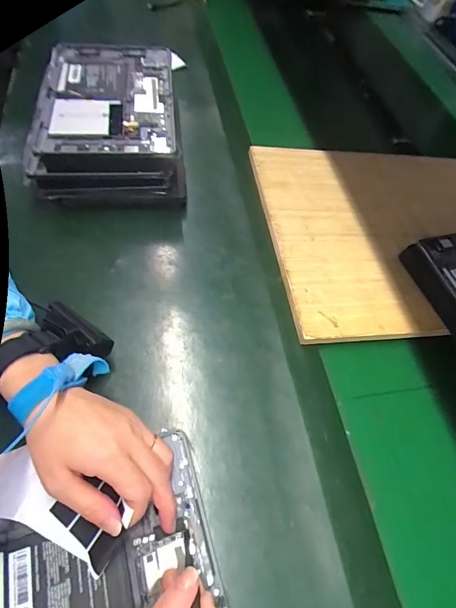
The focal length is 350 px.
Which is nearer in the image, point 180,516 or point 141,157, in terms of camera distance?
point 180,516

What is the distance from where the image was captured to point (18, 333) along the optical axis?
30.4 cm

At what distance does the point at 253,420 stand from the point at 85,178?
36.2cm

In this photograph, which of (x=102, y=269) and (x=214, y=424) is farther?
(x=102, y=269)

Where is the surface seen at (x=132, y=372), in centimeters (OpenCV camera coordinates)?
(-10.0, 7.2, 36.9)

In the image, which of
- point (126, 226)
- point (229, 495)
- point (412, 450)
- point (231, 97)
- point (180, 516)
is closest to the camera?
point (180, 516)

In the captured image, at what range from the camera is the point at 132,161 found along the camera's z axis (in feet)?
1.43

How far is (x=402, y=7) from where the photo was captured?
1083mm

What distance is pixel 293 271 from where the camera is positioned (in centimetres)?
44.5

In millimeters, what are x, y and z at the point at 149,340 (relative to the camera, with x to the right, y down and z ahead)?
(-86, 40, 388)

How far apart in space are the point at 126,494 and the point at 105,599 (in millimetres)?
81

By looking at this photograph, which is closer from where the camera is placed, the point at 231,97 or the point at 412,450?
the point at 412,450

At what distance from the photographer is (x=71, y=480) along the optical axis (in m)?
0.25

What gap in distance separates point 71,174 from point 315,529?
0.47 m

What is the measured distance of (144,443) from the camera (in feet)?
0.90

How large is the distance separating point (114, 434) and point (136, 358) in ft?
0.40

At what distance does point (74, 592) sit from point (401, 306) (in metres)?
0.43

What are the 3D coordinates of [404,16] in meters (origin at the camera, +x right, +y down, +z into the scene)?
(0.539, -0.881, 1.081)

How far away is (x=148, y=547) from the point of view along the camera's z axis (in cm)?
27.3

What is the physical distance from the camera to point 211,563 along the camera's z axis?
0.890 feet

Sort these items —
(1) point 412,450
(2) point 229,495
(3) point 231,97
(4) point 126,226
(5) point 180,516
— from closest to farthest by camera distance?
1. (5) point 180,516
2. (2) point 229,495
3. (1) point 412,450
4. (4) point 126,226
5. (3) point 231,97

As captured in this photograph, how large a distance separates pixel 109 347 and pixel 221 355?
0.382 ft

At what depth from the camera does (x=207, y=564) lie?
10.71 inches
